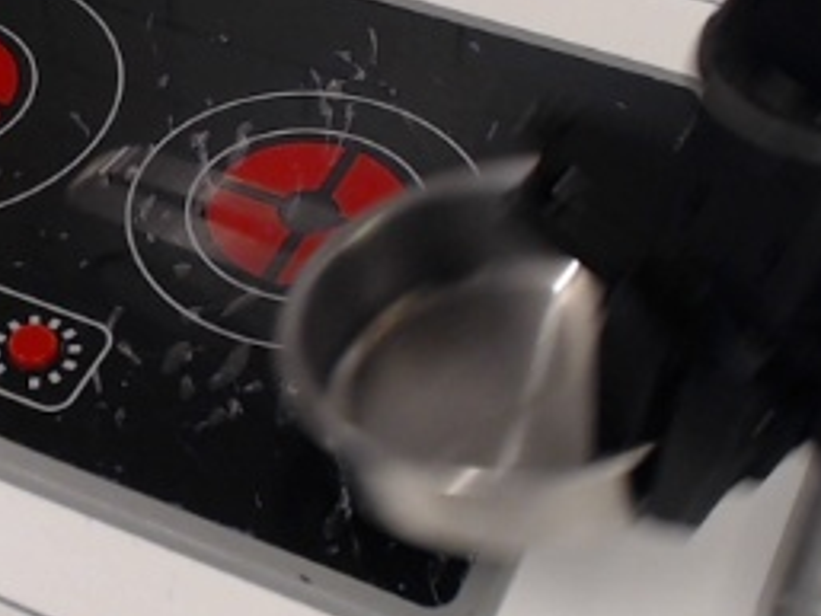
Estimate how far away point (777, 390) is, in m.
0.34
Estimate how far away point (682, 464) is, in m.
0.37
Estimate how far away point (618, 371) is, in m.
0.37
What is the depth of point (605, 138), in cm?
36.5
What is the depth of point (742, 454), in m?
0.35
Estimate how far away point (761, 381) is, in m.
0.34
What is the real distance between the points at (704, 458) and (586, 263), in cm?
4.4
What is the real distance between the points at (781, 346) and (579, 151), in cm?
5.1
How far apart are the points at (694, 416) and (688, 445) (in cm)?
0.8
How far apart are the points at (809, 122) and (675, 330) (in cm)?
6.8
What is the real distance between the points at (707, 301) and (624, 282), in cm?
2.1
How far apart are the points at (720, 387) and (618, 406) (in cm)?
3.1
